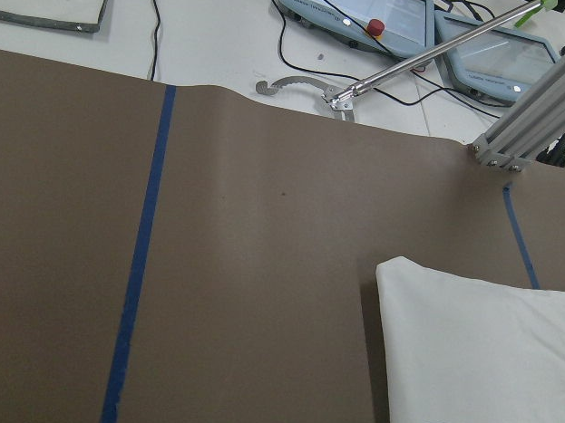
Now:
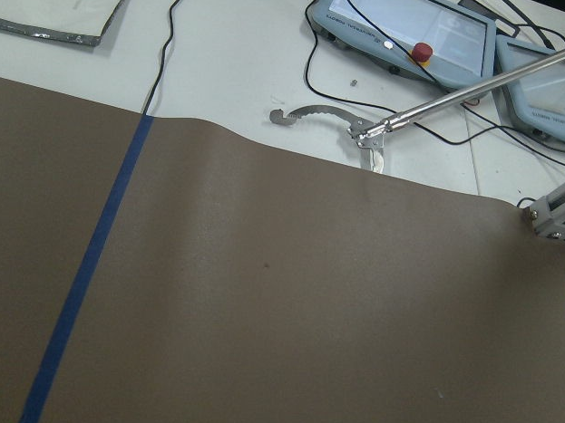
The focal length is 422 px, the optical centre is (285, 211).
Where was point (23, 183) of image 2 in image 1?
[86, 141]
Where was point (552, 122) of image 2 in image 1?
[485, 82]
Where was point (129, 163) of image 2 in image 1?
[165, 123]
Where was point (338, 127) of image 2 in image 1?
[313, 94]
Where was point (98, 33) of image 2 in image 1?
[95, 21]
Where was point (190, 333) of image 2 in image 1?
[238, 243]
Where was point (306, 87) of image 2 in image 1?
[281, 61]
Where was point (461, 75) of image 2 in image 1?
[409, 46]
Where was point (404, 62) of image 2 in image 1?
[361, 36]
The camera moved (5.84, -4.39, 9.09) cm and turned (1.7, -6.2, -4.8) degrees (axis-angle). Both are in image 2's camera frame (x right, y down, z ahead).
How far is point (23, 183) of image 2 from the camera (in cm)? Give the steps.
Match in image 1: (86, 141)
Lens distortion: small
Corrected for the turn = (86, 141) rotated by (-1.7, 6.2, 4.8) degrees = (146, 143)
Shift in x = 146 − 23 = 123 px
Pixels from centre = 146 − 285 = -139 px
Depth = (focal length × move right − pixels from centre × move ahead) / shift = (422 × 5.84 − (-139) × 9.09) / 123 = (2464.48 − (-1263.51)) / 123 = 3727.99 / 123 = 30.3 cm
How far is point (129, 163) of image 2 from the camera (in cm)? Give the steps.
Match in image 1: (165, 123)
Lens distortion: small
Corrected for the turn = (165, 123) rotated by (-1.7, 6.2, 4.8) degrees = (221, 130)
Shift in x = 221 − 129 = 92 px
Pixels from centre = 221 − 285 = -64 px
Depth = (focal length × move right − pixels from centre × move ahead) / shift = (422 × 5.84 − (-64) × 9.09) / 92 = (2464.48 − (-581.76)) / 92 = 3046.24 / 92 = 33.1 cm
